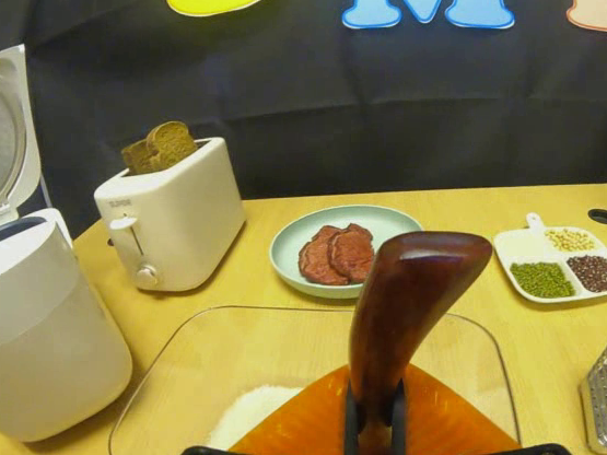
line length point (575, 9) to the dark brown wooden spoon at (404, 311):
0.864 meters
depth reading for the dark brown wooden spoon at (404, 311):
0.085 meters
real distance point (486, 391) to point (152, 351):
0.334 meters
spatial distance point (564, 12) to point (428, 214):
0.621 meters
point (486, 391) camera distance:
0.232 meters
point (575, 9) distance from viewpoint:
0.439 meters
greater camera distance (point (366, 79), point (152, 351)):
Point (366, 79)
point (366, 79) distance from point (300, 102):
0.149 meters
